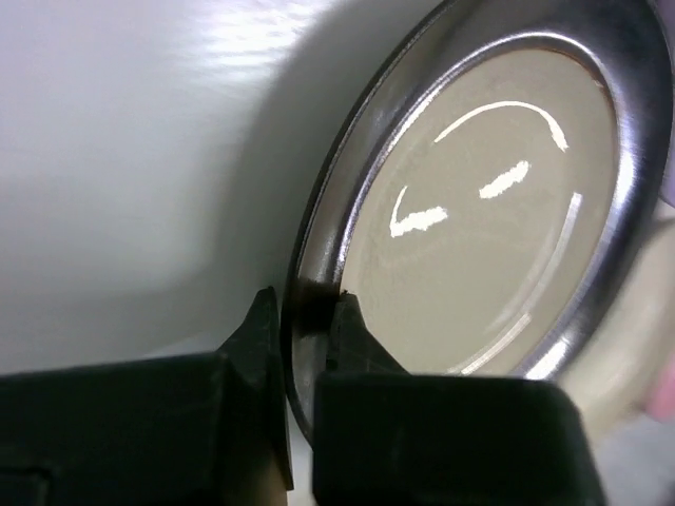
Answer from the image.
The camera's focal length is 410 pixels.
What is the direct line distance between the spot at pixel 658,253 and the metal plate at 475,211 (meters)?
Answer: Close to 0.227 m.
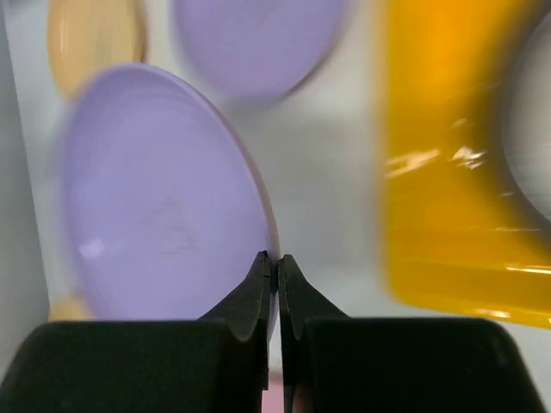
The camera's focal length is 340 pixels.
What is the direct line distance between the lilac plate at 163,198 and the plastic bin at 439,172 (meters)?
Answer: Close to 0.204 m.
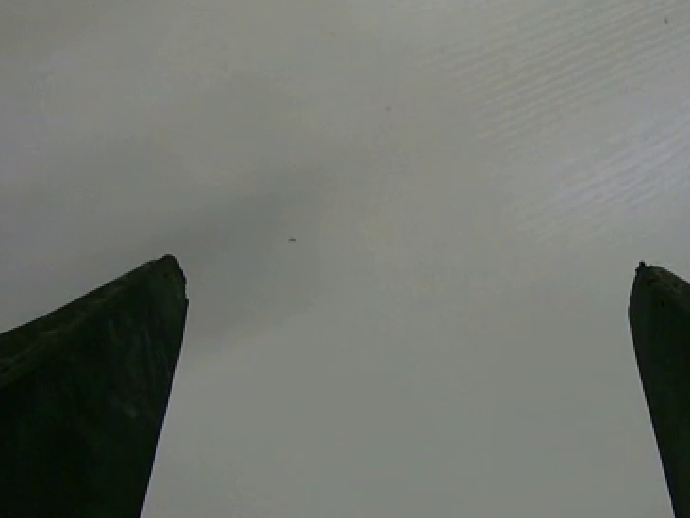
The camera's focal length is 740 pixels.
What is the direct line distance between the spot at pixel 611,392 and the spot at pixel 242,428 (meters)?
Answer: Close to 0.177 m.
